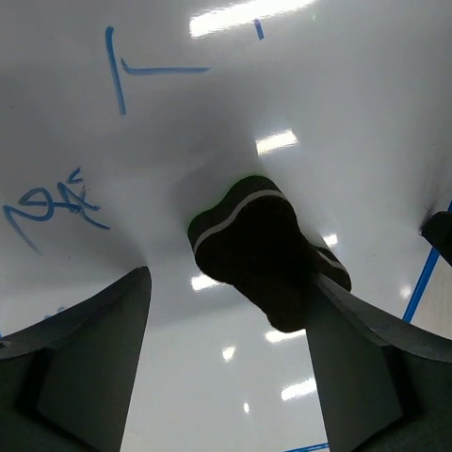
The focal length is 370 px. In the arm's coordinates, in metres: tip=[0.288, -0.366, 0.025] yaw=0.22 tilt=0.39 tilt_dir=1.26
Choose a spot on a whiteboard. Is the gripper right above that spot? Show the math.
Whiteboard: pixel (348, 113)
Going straight down, the gripper lands at: (224, 274)
Error right in the image ~ 0.050 m
Error up in the image ~ 0.059 m
Image right, in the arm's axes = (cos(yaw), sin(yaw)) = (cos(0.22), sin(0.22)) = (0.976, 0.218)
Image up, in the arm's axes = (-sin(yaw), cos(yaw)) = (-0.218, 0.976)
Move = error right * image right + error up * image up = 0.050 * (0.976, 0.218) + 0.059 * (-0.218, 0.976) = (0.036, 0.068) m
Goal = tip + move = (0.288, -0.366) + (0.036, 0.068) = (0.324, -0.298) m
Length of the move = sqrt(0.036**2 + 0.068**2) = 0.077 m
Lined up (within 0.02 m)? 0.077 >= 0.02, so no
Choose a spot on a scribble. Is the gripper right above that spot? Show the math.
Scribble: pixel (52, 202)
Going straight down, the gripper lands at: (224, 274)
Error right in the image ~ -0.060 m
Error up in the image ~ 0.032 m
Image right, in the arm's axes = (cos(yaw), sin(yaw)) = (cos(0.22), sin(0.22)) = (0.976, 0.218)
Image up, in the arm's axes = (-sin(yaw), cos(yaw)) = (-0.218, 0.976)
Move = error right * image right + error up * image up = -0.060 * (0.976, 0.218) + 0.032 * (-0.218, 0.976) = (-0.066, 0.018) m
Goal = tip + move = (0.288, -0.366) + (-0.066, 0.018) = (0.222, -0.348) m
Length of the move = sqrt((-0.066)**2 + 0.018**2) = 0.068 m
Lined up (within 0.02 m)? 0.068 >= 0.02, so no
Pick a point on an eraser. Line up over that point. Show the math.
Eraser: pixel (254, 250)
Going straight down, the gripper lands at: (224, 274)
Error right in the image ~ 0.010 m
Error up in the image ~ 0.017 m
Image right, in the arm's axes = (cos(yaw), sin(yaw)) = (cos(0.22), sin(0.22)) = (0.976, 0.218)
Image up, in the arm's axes = (-sin(yaw), cos(yaw)) = (-0.218, 0.976)
Move = error right * image right + error up * image up = 0.010 * (0.976, 0.218) + 0.017 * (-0.218, 0.976) = (0.006, 0.019) m
Goal = tip + move = (0.288, -0.366) + (0.006, 0.019) = (0.294, -0.347) m
Length of the move = sqrt(0.006**2 + 0.019**2) = 0.01992 m
Lined up before the move (within 0.02 m)? 0.01992 < 0.02, so yes
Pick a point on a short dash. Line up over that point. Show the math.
Short dash: pixel (258, 28)
Going straight down, the gripper lands at: (224, 274)
Error right in the image ~ 0.014 m
Error up in the image ~ 0.087 m
Image right, in the arm's axes = (cos(yaw), sin(yaw)) = (cos(0.22), sin(0.22)) = (0.976, 0.218)
Image up, in the arm's axes = (-sin(yaw), cos(yaw)) = (-0.218, 0.976)
Move = error right * image right + error up * image up = 0.014 * (0.976, 0.218) + 0.087 * (-0.218, 0.976) = (-0.005, 0.088) m
Goal = tip + move = (0.288, -0.366) + (-0.005, 0.088) = (0.283, -0.278) m
Length of the move = sqrt((-0.005)**2 + 0.088**2) = 0.088 m
Lined up before the move (within 0.02 m)? 0.088 >= 0.02, so no
